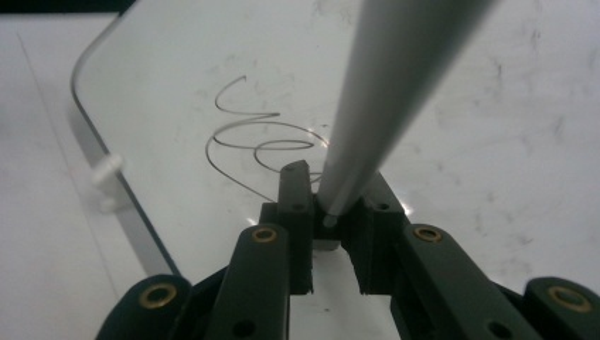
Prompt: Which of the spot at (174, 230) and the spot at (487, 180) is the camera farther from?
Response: spot at (174, 230)

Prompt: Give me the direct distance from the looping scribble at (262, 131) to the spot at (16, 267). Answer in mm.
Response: 144

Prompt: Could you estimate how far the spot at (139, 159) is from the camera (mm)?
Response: 171

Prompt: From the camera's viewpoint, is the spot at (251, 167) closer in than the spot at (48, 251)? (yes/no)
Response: Yes.

